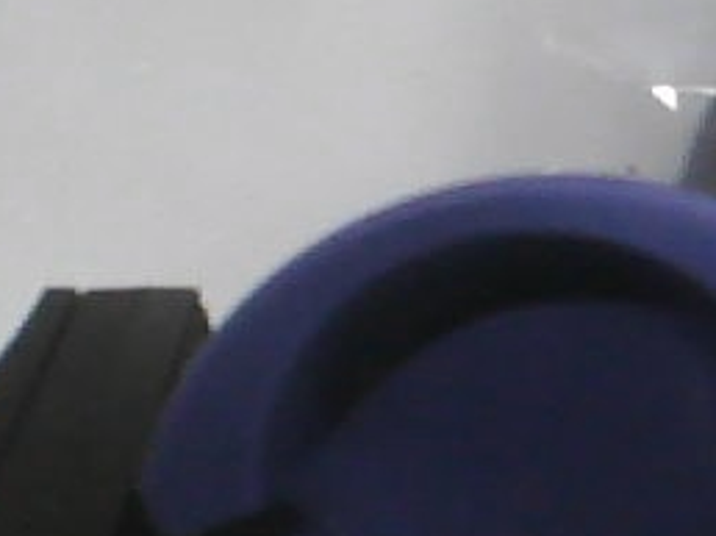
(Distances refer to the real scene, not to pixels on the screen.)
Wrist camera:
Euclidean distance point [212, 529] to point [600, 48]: 21.5 centimeters
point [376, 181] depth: 30.1 centimeters
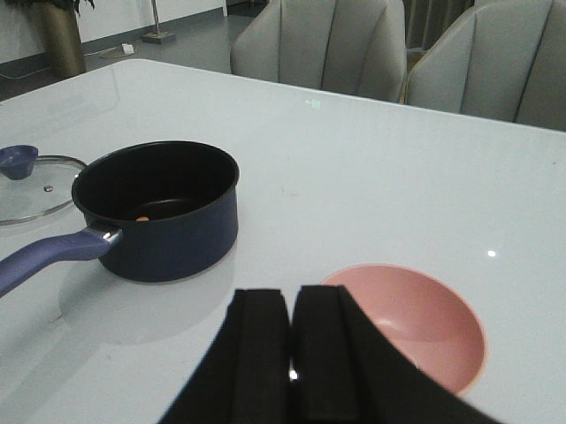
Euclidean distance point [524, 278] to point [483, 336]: 17.3 centimeters
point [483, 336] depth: 32.5 centimeters
